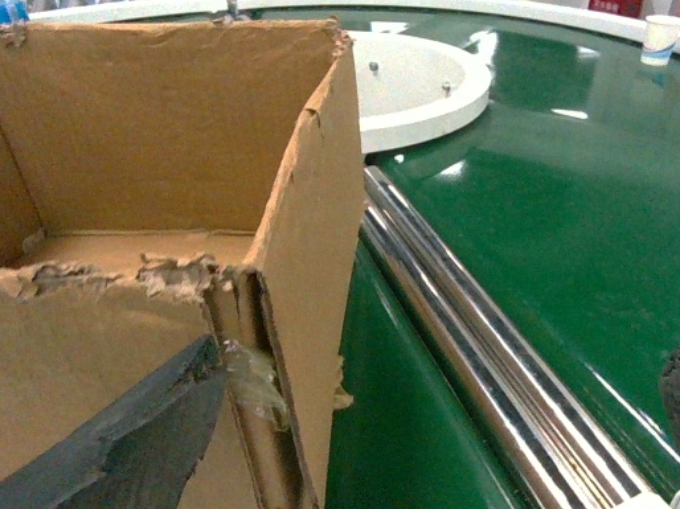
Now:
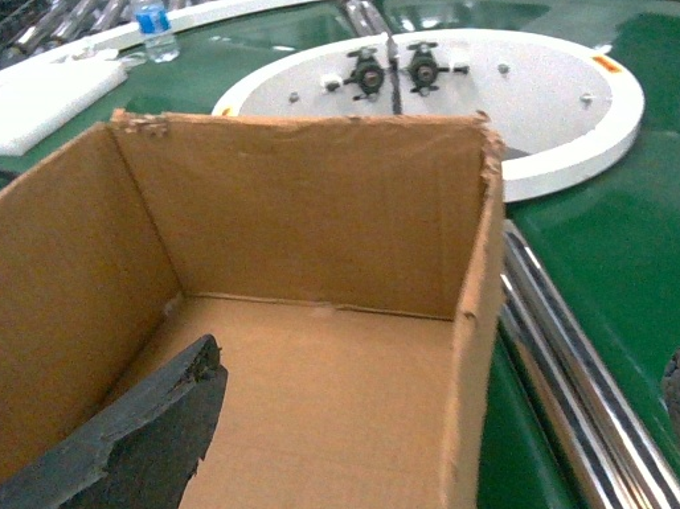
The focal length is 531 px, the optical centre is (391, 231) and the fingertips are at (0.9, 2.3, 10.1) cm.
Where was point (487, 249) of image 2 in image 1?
[332, 83]
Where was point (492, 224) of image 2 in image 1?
[339, 73]
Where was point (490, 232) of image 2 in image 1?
[336, 75]
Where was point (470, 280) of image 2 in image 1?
[313, 95]
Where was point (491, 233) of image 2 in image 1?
[337, 76]
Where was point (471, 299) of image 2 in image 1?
[314, 101]
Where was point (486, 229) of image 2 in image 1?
[332, 73]
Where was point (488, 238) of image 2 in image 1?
[334, 78]
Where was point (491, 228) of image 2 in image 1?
[338, 74]
